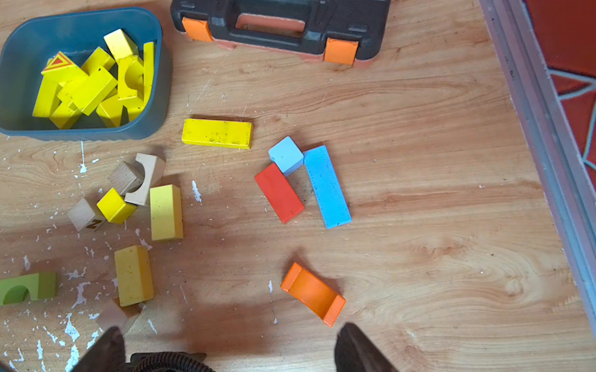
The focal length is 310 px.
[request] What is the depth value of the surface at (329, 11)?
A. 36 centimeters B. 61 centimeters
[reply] A.
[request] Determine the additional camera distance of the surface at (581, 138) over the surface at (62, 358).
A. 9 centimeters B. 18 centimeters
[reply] A.
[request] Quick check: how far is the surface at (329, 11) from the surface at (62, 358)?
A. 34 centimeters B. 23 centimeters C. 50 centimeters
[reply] C.
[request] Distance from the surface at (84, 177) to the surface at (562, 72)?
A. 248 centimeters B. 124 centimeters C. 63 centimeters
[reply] C.
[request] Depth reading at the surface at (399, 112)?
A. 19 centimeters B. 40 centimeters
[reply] B.
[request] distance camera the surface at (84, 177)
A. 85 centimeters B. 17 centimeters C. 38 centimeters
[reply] C.
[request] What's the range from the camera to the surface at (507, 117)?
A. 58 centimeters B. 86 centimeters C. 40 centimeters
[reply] C.
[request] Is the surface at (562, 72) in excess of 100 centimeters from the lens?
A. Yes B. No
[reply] B.
